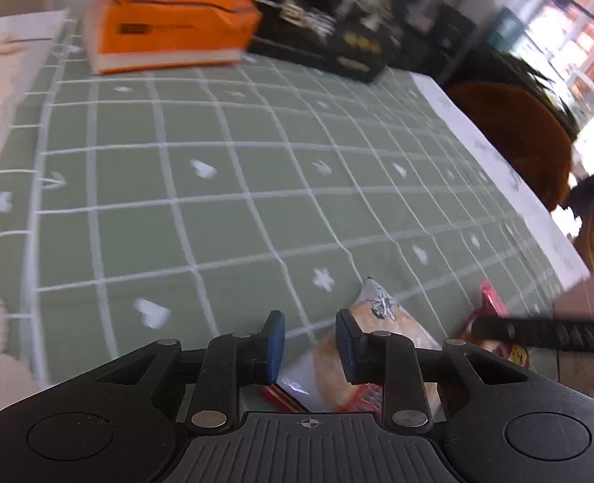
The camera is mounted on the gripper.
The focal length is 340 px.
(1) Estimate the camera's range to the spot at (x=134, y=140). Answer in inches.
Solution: 8.1 in
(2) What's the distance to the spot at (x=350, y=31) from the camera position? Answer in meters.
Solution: 0.373 m
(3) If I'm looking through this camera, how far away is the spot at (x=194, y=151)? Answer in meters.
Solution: 0.222 m
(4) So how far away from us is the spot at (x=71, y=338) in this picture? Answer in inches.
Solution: 4.9 in
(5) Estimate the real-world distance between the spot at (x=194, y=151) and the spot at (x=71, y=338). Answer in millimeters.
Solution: 147 mm
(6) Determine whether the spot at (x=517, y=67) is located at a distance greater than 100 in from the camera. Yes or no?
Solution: no
